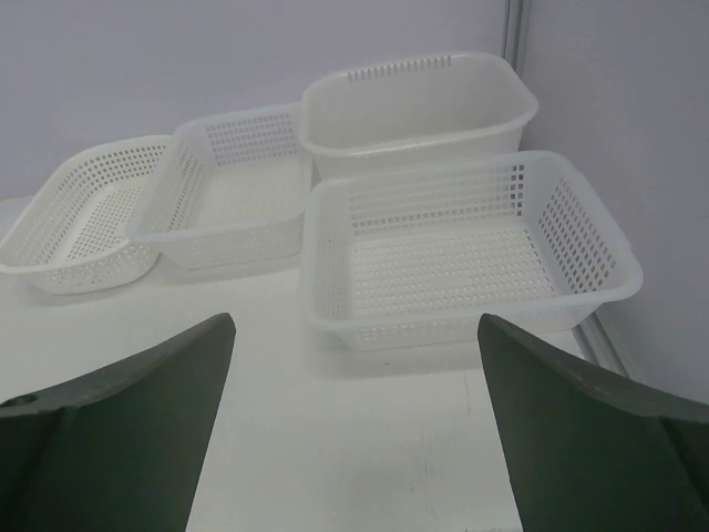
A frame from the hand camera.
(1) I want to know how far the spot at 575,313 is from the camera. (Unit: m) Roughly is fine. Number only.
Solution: 0.45
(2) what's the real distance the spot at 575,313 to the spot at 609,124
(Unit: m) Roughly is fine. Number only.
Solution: 0.24
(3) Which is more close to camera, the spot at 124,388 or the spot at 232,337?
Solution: spot at 124,388
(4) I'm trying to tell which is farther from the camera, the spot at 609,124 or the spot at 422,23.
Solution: spot at 422,23
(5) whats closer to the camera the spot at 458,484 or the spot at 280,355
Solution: spot at 458,484
